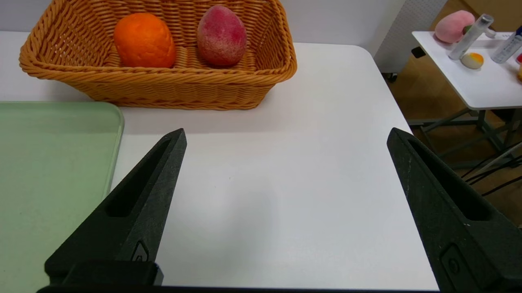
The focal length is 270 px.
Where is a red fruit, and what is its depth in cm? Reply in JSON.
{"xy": [222, 31], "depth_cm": 35.6}
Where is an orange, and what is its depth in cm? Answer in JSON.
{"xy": [144, 42], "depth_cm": 32.5}
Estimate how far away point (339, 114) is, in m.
0.406
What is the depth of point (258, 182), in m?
0.318
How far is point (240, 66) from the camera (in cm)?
41.3
